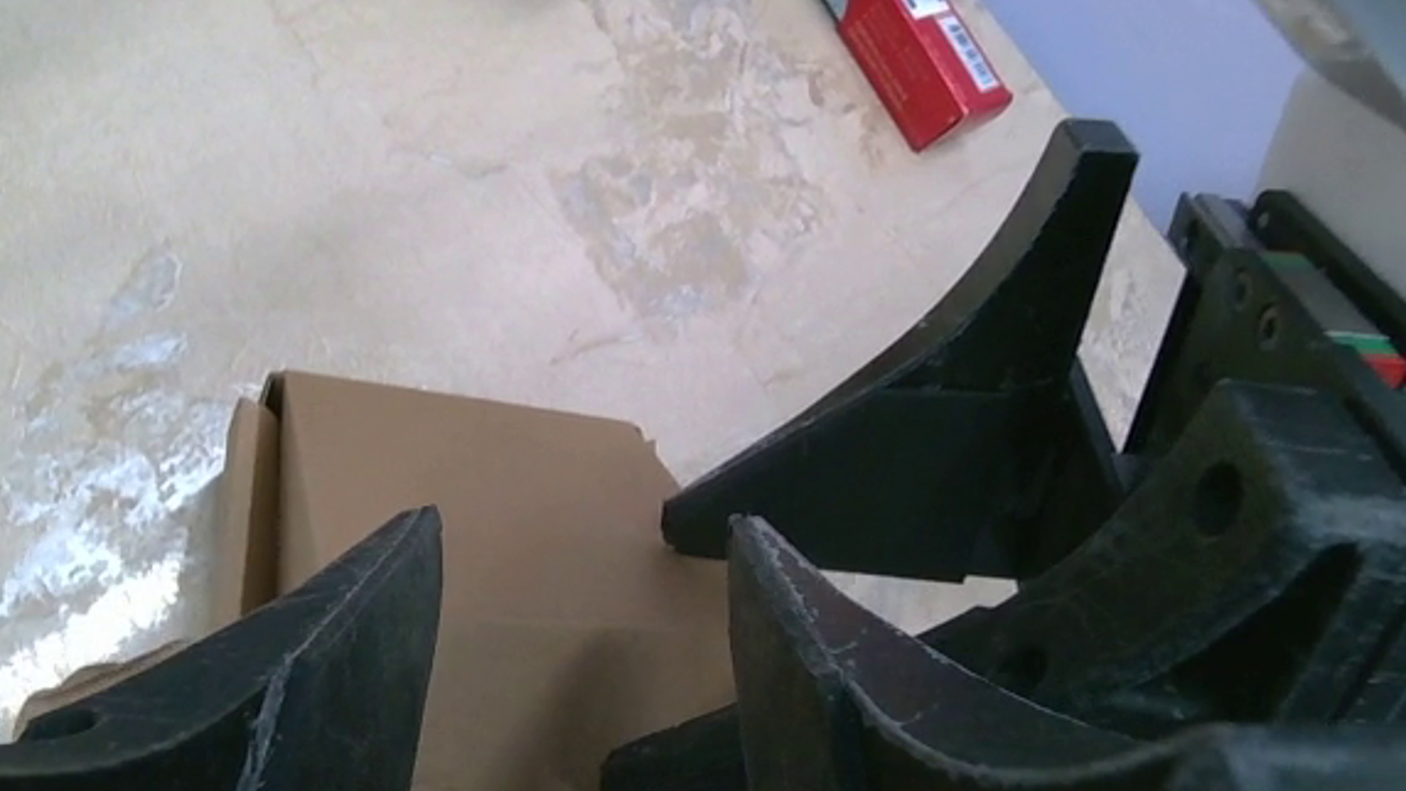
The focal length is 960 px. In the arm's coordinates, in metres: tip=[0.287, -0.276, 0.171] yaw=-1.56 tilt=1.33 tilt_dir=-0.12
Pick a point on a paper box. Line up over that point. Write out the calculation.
Paper box: at (583, 637)
Spot straight below the gripper: (485, 594)
Offset right in the image ≈ 0.020 m
Offset up in the image ≈ -0.006 m
Image right, in the arm's axes = (cos(yaw), sin(yaw)) = (cos(-1.56), sin(-1.56)) = (0.011, -1.000)
Image up, in the arm's axes = (-sin(yaw), cos(yaw)) = (1.000, 0.011)
Move = offset right · image right + offset up · image up = 0.020 · (0.011, -1.000) + (-0.006) · (1.000, 0.011) = (-0.006, -0.020) m
Goal = tip + move = (0.287, -0.276) + (-0.006, -0.020) = (0.281, -0.296) m
Distance to move = √((-0.006)² + (-0.020)²) = 0.021 m
Lined up before the move (within 0.02 m)? 0.021 ≥ 0.02, so no
